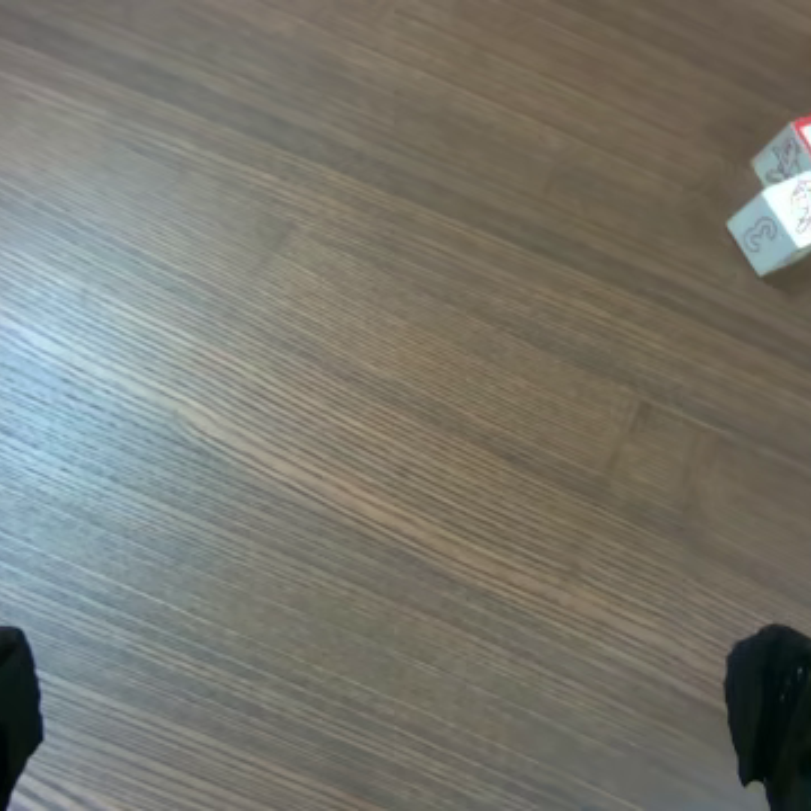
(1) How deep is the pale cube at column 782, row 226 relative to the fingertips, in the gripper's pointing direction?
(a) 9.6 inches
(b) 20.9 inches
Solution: (a)
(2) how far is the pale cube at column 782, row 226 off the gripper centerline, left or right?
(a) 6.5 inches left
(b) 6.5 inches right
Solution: (b)
